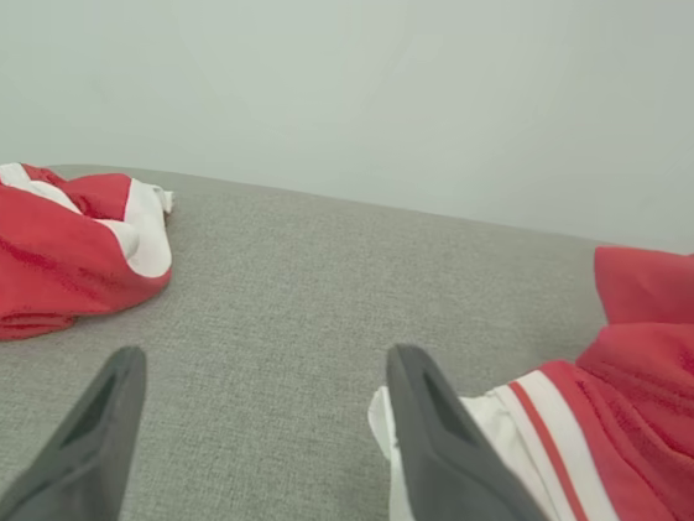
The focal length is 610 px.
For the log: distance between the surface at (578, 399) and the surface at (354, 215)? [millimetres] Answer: It's about 274 millimetres.
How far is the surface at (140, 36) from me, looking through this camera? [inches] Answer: The camera is 24.5 inches from the surface at (140, 36).
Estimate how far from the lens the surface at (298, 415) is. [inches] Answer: About 9.6 inches from the camera.
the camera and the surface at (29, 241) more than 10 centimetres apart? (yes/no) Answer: yes
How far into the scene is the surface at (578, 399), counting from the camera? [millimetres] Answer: I'd estimate 203 millimetres.
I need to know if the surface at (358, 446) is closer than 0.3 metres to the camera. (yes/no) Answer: yes
